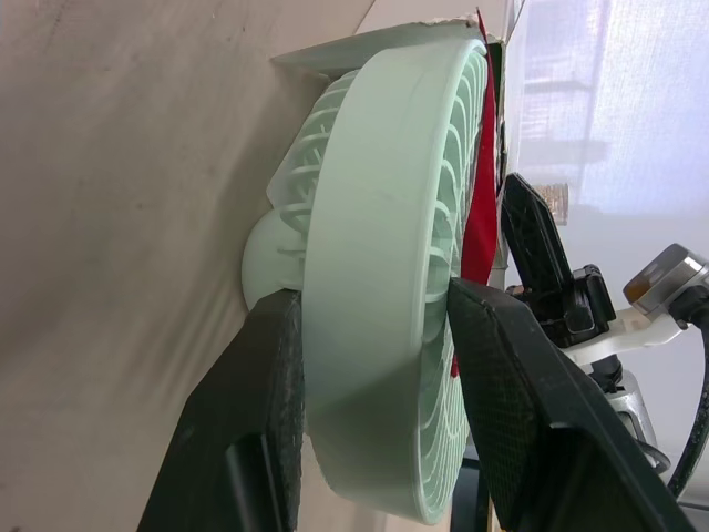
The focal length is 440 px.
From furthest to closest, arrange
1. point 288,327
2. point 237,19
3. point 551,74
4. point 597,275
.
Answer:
point 551,74
point 597,275
point 237,19
point 288,327

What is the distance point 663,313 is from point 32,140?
277 mm

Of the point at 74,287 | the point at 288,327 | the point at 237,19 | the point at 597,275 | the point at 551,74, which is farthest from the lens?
the point at 551,74

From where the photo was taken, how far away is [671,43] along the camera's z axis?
77.6cm

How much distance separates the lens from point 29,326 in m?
0.09

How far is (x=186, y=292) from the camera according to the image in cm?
13.1

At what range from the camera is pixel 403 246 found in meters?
0.08

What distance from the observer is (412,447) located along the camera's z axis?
88 mm

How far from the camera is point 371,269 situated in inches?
3.18

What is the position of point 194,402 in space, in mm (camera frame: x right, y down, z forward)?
(-24, 20, 63)

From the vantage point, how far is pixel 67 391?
0.324 feet

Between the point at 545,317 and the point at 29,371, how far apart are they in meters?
0.25

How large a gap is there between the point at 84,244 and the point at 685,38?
1.01 metres

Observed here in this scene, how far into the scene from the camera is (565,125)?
0.91 meters

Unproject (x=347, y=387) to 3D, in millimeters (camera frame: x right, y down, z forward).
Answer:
(-2, 24, 85)

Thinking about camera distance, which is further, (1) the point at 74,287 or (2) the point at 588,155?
(2) the point at 588,155

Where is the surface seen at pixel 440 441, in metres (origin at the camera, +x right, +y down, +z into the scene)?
(0.020, 0.043, 0.106)

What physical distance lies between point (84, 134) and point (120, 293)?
0.128 feet

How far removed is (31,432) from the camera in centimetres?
9.2

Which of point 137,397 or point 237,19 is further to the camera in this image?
point 237,19

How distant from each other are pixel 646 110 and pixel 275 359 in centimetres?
102.2

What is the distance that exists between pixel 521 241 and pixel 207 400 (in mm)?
238

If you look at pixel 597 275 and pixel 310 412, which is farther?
pixel 597 275
